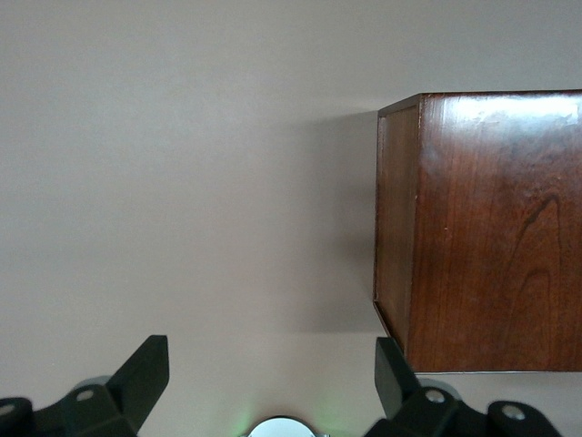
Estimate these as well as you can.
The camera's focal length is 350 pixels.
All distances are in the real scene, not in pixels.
Operator: How far from the spot at pixel (322, 304) is the spot at pixel (41, 390)? A rough figure will do. Write numbers in words.
Robot: sixty centimetres
Operator: Work out how far the spot at pixel (487, 222) is from the camera's viewpoint. A rough figure will do. Write numbers in words.
Robot: forty-one centimetres
Operator: Is the spot at pixel (356, 177) set back farther from the camera than the spot at pixel (565, 125)? Return a boolean.
Robot: true
Operator: Checking: how far is the spot at pixel (228, 374) from the spot at pixel (487, 222)? A rough figure will do. Write numbers in words.
Robot: fifty-five centimetres
